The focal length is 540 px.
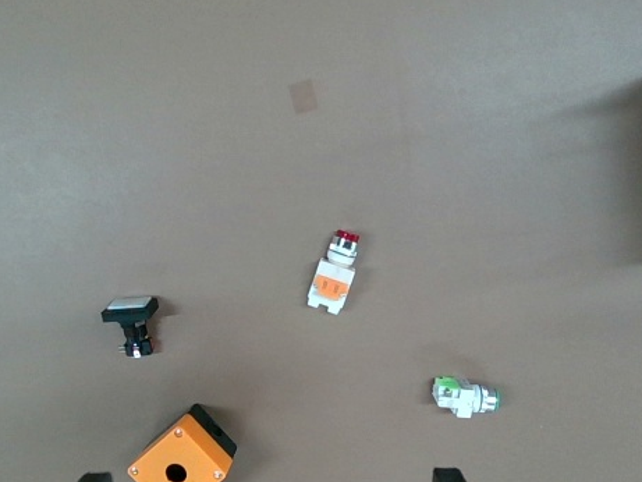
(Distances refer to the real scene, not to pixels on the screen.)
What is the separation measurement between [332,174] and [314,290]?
11.8cm

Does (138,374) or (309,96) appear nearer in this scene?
(309,96)

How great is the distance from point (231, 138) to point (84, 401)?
1.103 feet

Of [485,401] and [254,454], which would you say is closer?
[485,401]

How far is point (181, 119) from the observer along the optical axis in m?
0.555

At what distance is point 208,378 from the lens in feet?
1.905

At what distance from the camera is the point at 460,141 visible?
54.5 centimetres

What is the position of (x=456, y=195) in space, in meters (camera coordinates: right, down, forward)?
(0.136, -0.045, 0.550)

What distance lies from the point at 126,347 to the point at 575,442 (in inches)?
19.44

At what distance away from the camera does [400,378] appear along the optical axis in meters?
0.571

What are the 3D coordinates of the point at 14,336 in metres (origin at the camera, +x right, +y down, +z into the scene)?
(-0.342, 0.106, 0.585)

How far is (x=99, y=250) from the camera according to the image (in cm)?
57.2

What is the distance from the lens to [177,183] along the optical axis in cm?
56.1

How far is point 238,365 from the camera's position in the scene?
1.895 ft

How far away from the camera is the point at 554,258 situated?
0.552m

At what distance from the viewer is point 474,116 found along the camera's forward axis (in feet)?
1.779

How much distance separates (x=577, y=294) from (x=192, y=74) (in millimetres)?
450

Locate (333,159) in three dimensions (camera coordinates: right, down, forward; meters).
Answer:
(0.012, -0.081, 0.552)

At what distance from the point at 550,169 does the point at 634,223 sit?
10.1cm

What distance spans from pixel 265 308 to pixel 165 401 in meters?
0.157
